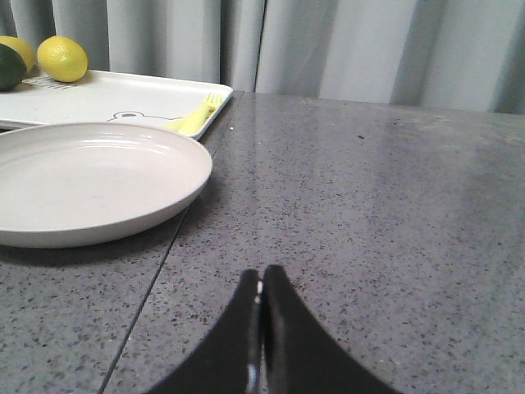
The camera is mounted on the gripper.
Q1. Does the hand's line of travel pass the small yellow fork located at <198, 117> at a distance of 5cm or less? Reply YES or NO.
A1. NO

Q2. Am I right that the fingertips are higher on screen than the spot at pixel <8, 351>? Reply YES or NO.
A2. YES

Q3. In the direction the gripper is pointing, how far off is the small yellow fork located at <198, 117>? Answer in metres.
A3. 0.391m

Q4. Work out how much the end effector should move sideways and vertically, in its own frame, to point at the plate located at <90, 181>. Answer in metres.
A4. left by 0.146m, down by 0.044m

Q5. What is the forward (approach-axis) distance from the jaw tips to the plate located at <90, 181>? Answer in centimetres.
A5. 22.1cm

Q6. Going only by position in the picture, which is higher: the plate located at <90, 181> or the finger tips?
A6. the plate located at <90, 181>

